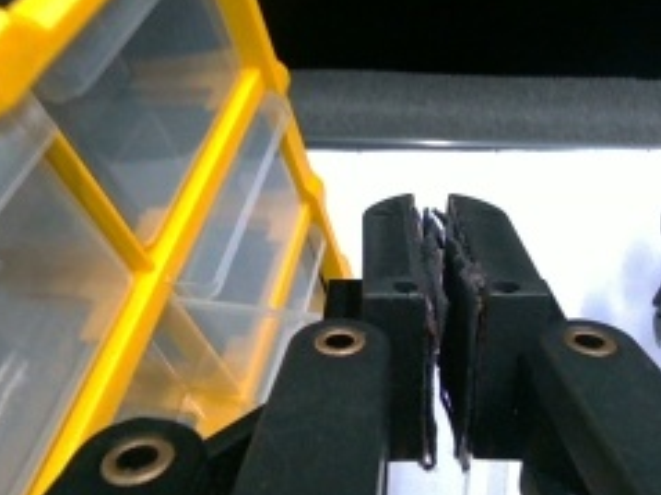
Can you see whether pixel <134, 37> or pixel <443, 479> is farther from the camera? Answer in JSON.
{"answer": "pixel <443, 479>"}
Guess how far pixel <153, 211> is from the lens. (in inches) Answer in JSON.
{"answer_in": 9.0}
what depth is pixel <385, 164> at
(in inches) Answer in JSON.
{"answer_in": 21.1}
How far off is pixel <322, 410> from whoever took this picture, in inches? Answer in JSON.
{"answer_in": 2.5}
